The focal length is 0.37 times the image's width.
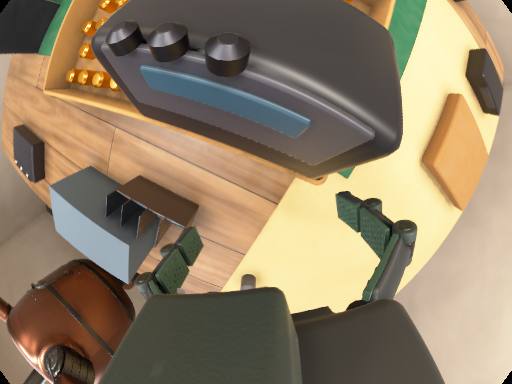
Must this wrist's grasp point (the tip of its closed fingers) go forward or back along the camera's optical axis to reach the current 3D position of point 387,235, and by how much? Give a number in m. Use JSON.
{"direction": "back", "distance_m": 0.083}

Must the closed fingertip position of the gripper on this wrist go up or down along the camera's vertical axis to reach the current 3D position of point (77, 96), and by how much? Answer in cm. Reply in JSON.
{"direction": "up", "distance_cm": 18.3}

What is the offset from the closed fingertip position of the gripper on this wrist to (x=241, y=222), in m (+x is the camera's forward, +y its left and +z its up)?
(0.191, 0.038, -0.032)

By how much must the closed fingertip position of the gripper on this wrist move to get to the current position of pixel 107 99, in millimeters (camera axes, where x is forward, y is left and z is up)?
(49, 259, 183)

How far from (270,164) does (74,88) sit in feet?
1.51

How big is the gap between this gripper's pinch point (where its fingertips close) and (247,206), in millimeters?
179

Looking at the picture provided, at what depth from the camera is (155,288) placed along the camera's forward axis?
93mm

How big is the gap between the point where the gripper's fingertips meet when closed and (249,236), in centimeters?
21.5

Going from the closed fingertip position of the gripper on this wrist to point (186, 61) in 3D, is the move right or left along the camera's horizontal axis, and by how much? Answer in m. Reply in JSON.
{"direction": "left", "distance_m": 0.041}

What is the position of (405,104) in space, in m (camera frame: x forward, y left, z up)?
(0.254, -0.289, 0.169)

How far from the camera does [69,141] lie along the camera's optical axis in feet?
0.96

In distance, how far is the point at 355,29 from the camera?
84 millimetres

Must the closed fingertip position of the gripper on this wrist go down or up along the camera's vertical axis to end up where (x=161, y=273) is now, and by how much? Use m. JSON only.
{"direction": "down", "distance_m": 0.028}

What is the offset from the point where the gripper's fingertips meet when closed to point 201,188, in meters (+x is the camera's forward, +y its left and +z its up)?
(0.165, 0.110, 0.034)

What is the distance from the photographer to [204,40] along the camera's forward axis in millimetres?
66

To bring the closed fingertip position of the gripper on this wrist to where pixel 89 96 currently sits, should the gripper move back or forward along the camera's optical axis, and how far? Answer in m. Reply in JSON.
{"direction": "forward", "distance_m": 0.032}

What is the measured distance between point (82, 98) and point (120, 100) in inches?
2.98

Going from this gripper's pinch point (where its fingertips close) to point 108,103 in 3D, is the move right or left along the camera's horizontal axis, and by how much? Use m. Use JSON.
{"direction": "left", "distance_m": 0.224}

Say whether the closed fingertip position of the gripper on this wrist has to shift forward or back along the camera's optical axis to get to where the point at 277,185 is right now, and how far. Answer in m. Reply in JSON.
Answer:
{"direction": "forward", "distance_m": 0.160}
